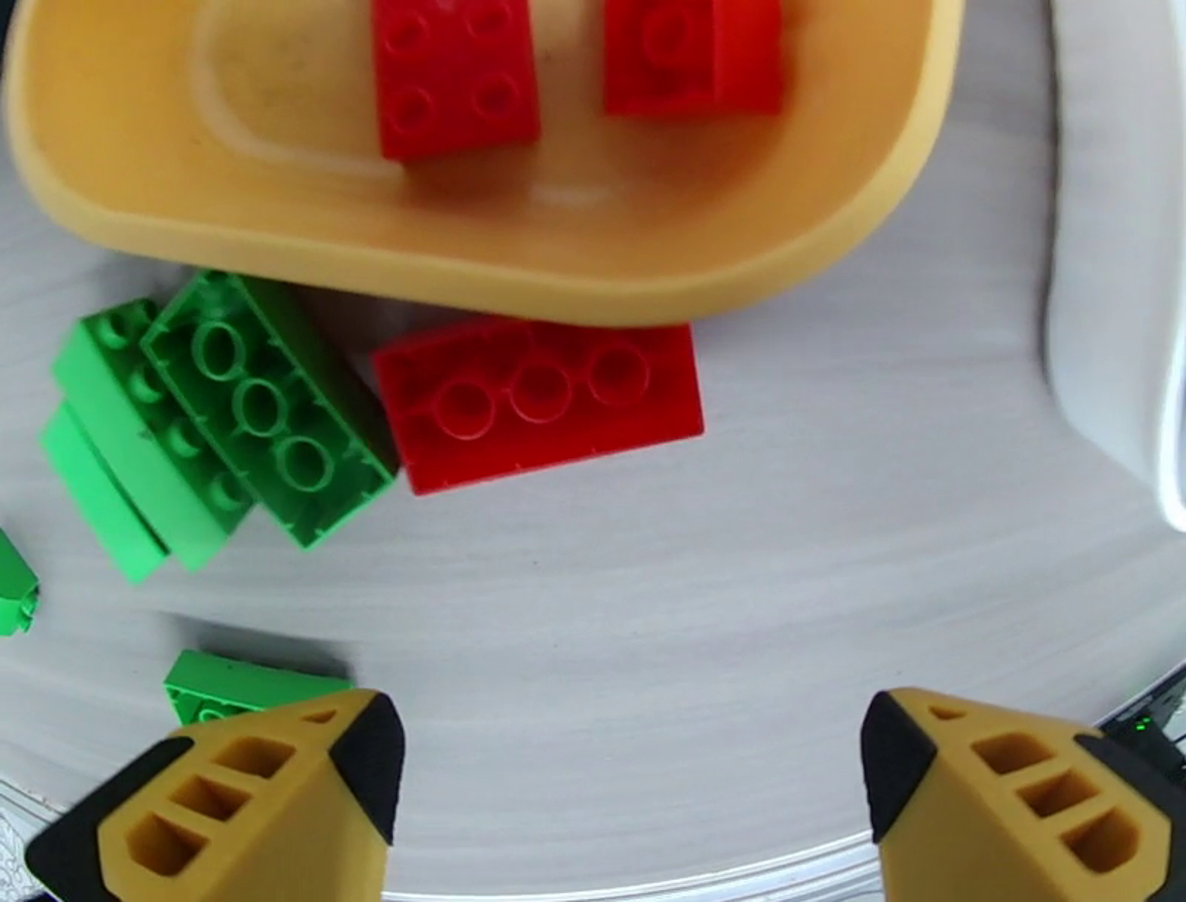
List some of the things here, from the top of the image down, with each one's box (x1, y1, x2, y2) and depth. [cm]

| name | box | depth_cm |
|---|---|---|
| yellow plastic container | [6, 0, 964, 325] | 10.7 |
| red toy brick | [372, 0, 540, 162] | 10.0 |
| red toy brick | [603, 0, 784, 117] | 10.3 |
| green toy brick | [141, 271, 397, 549] | 12.1 |
| green toy brick | [53, 300, 252, 570] | 11.2 |
| red toy brick | [374, 317, 704, 494] | 12.4 |
| green toy brick | [165, 650, 353, 725] | 14.2 |

